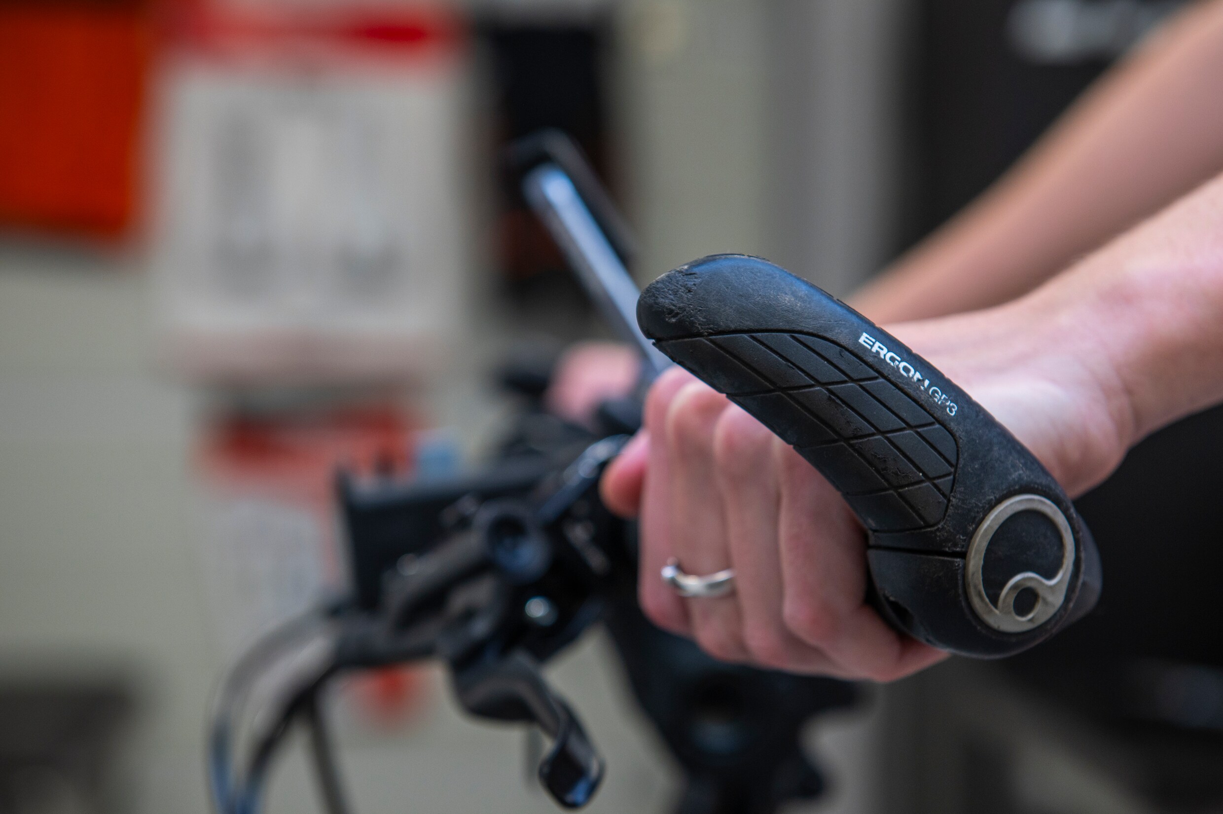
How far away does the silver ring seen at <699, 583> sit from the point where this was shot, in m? 0.385
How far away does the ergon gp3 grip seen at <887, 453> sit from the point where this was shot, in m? 0.317
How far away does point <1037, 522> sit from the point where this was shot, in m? 0.328
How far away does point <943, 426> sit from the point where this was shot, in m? 0.321
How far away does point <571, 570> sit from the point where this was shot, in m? 0.441
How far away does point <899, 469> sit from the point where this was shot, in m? 0.318
